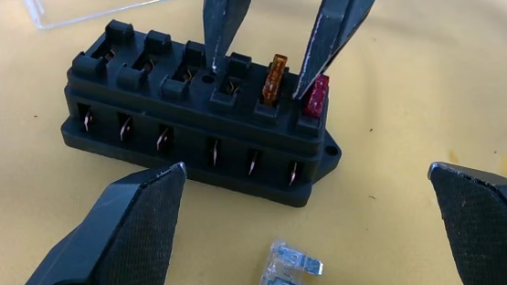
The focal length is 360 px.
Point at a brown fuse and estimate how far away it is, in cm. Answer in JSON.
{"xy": [279, 60], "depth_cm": 13.8}
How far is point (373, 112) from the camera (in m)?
0.179
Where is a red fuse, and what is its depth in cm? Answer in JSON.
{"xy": [319, 91], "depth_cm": 13.5}
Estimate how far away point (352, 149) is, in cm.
16.4
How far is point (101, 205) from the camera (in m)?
0.071
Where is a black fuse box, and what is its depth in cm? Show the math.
Pixel: (148, 106)
Edge pixels: (67, 76), (340, 150)
Size in pixels = √((340 − 67)² + (150 − 76)²) = 283 px
Actual size ≈ 11.0 cm
Depth = focal length × actual size ÷ size in pixels = 360 × 11.0 ÷ 283 = 14.0 cm
